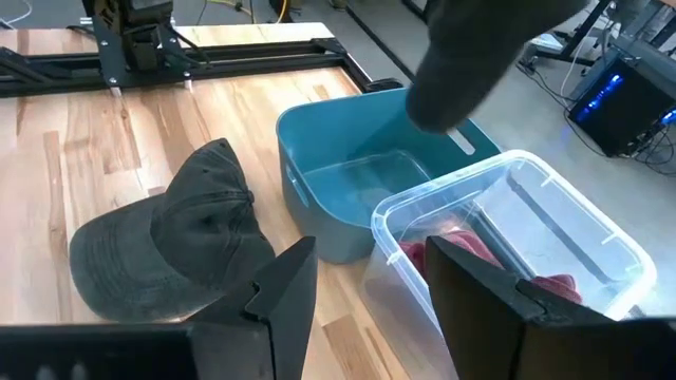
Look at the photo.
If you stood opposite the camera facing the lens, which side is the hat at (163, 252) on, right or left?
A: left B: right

B

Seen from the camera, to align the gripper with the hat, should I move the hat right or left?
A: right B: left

A

